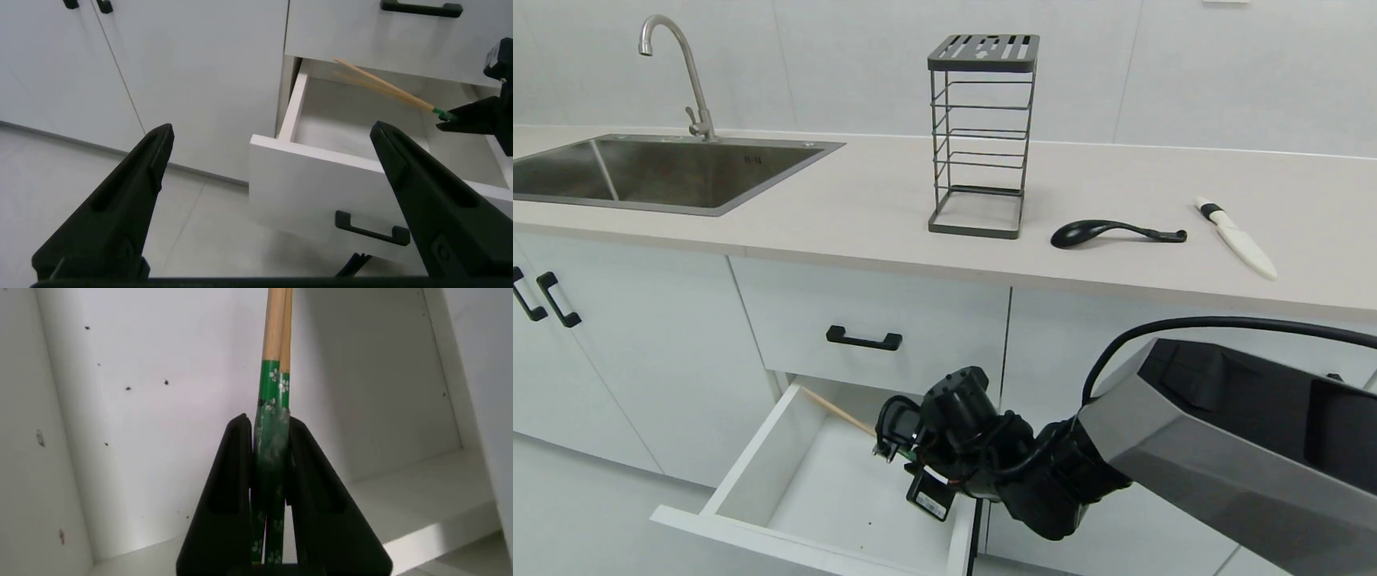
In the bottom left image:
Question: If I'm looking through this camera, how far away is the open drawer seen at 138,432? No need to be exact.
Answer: The depth is 25 centimetres.

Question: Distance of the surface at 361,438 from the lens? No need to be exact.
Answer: Approximately 30 centimetres.

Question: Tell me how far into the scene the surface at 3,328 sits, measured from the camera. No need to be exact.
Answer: 16 centimetres or so.

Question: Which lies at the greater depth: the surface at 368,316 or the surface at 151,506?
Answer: Probably the surface at 368,316.

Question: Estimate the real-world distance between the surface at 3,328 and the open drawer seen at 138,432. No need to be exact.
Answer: Roughly 11 centimetres in a straight line.

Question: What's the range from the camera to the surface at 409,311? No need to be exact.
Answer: That's 32 centimetres.

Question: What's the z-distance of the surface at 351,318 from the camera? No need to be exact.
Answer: I'd estimate 31 centimetres.

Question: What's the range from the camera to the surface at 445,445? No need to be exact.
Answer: Estimated at 32 centimetres.

